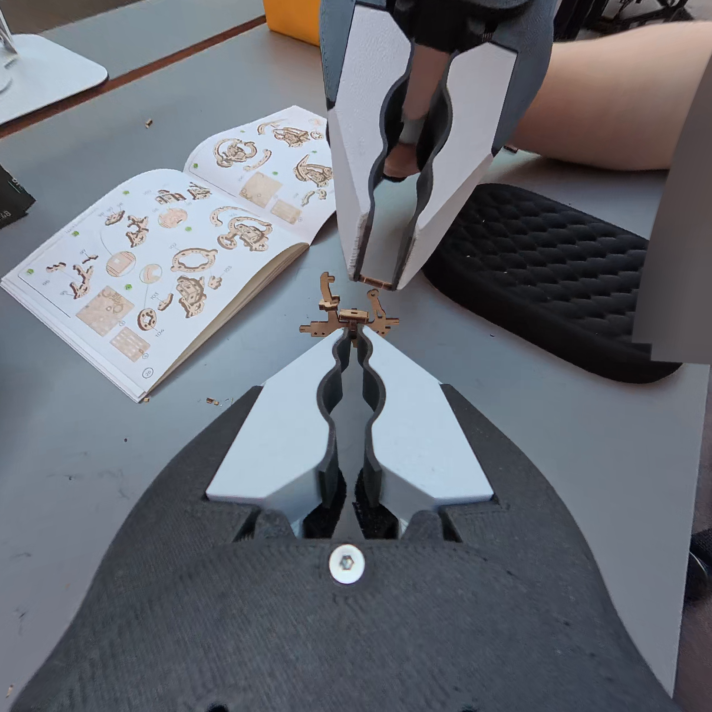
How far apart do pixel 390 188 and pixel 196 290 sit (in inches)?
7.23

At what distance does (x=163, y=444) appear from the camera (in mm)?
160

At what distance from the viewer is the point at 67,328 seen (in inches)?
7.31

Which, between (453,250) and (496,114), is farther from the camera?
(453,250)

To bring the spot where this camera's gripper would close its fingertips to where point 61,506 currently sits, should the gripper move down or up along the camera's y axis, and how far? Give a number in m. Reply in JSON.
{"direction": "down", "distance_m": 0.087}

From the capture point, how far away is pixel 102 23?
1.263ft

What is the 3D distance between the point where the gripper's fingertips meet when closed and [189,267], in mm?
126

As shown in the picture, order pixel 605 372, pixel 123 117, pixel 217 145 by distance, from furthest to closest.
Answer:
pixel 123 117 → pixel 217 145 → pixel 605 372

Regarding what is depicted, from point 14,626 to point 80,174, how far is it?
309mm

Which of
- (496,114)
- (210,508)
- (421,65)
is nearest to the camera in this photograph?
(210,508)

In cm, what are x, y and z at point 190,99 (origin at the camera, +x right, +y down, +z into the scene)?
(-17.4, -26.9, 31.3)

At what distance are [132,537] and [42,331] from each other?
20.5 centimetres

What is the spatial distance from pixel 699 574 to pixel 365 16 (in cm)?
32.4

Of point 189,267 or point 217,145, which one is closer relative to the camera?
point 189,267

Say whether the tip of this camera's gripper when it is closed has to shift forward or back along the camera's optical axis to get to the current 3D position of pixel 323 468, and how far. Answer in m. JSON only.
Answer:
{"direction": "back", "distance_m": 0.082}

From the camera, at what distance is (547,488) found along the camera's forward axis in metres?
0.065

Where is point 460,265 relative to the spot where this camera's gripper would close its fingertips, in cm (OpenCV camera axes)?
(7.1, -4.7, 5.0)

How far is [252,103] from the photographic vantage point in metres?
0.316

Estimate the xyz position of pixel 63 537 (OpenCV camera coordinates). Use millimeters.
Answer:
(-136, 84, 139)

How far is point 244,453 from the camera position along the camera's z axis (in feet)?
0.242

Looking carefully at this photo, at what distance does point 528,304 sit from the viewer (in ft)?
0.619

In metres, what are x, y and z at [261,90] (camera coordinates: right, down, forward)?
(-0.104, -0.292, 0.329)

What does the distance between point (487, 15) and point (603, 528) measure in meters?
0.235

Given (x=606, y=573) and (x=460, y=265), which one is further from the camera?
(x=460, y=265)

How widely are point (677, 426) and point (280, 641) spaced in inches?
9.47

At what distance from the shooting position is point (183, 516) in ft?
0.200

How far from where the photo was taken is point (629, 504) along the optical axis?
15.6cm
